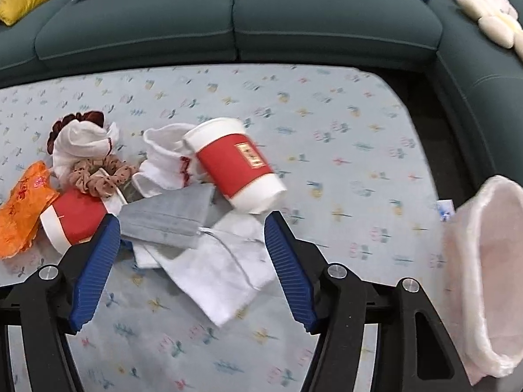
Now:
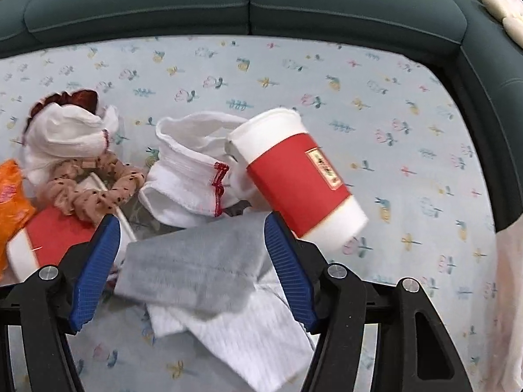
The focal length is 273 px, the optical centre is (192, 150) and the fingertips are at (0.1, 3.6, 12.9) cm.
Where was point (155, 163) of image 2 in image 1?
[144, 161]
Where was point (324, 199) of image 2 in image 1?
[246, 175]
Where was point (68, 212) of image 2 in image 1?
[84, 191]
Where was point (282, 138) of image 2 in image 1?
[219, 136]
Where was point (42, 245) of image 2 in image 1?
[65, 214]
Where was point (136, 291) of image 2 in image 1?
[125, 231]
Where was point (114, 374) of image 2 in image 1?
[110, 311]
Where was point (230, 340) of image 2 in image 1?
[191, 277]
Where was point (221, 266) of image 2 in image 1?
[178, 215]
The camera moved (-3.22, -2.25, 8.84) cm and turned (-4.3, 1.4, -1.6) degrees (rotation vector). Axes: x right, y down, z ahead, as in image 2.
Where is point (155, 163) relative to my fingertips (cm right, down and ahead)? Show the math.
Match in image 1: (144, 161)
Lens distortion: small
Corrected for the turn = (144, 161) rotated by (4.3, -1.4, 1.6) degrees = (137, 139)
Disparity in y = 139 − 163 = -24 px
Pixels from centre = 139 − 150 = -11 px
Depth = (focal length × move down − pixels from centre × move ahead) ÷ disparity = (273 × (-2.25) − (-11) × 8.84) ÷ (-24) = (-614.25 − (-97.24)) ÷ (-24) = -517.01 ÷ (-24) = 21.5 cm
Right of the camera = (x − centre x) × depth ÷ focal length = (155 − 192) × 21.5 ÷ 273 = -2.9 cm
Down from the camera = (y − centre y) × depth ÷ focal length = (163 − 150) × 21.5 ÷ 273 = 1.0 cm
From the fingertips = (right, down, depth) − fingertips = (-2.9, 1.0, 21.5) − (0.1, 3.6, 12.9) = (-3.0, -2.6, 8.6) cm
If I closed now, would that point be between the fingertips? no
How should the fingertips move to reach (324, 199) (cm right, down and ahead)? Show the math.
Match in image 1: (246, 175)
Lens distortion: too large to triangulate
Estimated depth ≈ 13.3 cm
Right of the camera ≈ 7.1 cm
Down from the camera ≈ 2.6 cm
From the fingertips = (right, down, depth) − fingertips = (7.1, 2.6, 13.3) − (0.1, 3.6, 12.9) = (7.0, -1.0, 0.4) cm
If I closed now, would that point be between the fingertips? no
